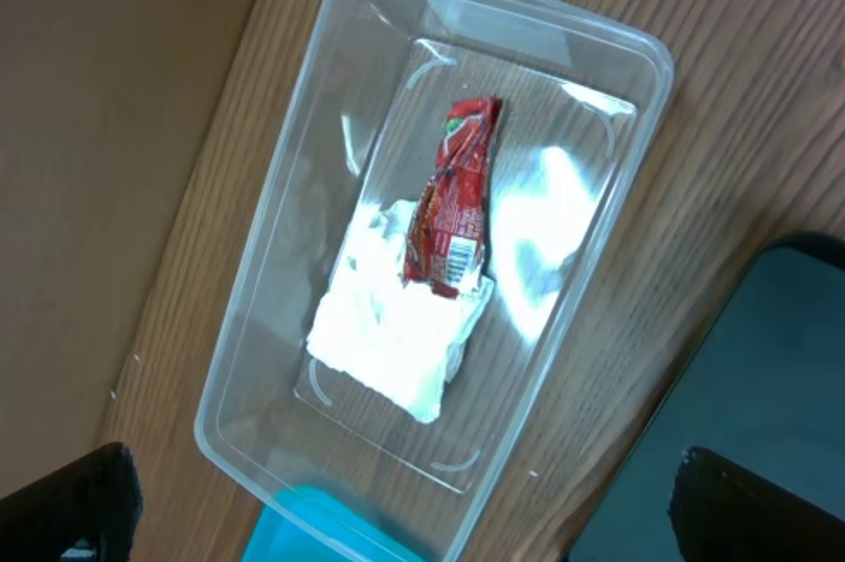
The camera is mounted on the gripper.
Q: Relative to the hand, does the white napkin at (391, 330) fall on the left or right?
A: Left.
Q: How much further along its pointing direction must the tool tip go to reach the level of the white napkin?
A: Approx. 10.9 in.
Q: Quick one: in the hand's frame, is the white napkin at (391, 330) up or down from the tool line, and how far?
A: Down by 5.3 in.
